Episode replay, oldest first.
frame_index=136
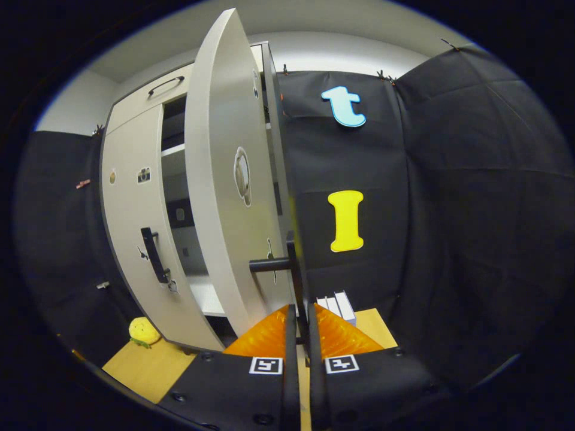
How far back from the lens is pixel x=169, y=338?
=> Approx. 11.6 inches
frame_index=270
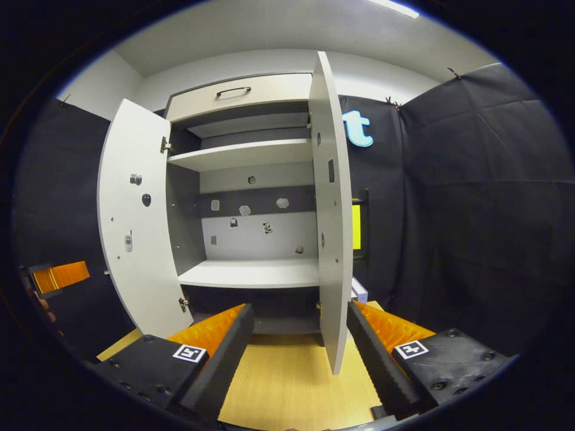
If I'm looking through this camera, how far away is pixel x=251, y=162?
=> Approx. 27.4 inches
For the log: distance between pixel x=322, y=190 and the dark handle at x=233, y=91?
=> Approx. 19.0 inches
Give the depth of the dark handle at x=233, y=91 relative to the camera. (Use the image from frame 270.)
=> Approx. 18.8 inches
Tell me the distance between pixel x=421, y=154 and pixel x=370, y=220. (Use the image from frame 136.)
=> Approx. 12.8 inches
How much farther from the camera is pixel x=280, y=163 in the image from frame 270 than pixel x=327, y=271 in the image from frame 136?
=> 6.5 inches
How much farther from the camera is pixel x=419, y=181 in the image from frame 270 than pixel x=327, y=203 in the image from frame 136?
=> 10.6 inches
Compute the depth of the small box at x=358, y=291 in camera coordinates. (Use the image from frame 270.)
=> Approx. 19.9 inches
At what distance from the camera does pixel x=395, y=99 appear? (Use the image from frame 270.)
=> Approx. 33.4 inches
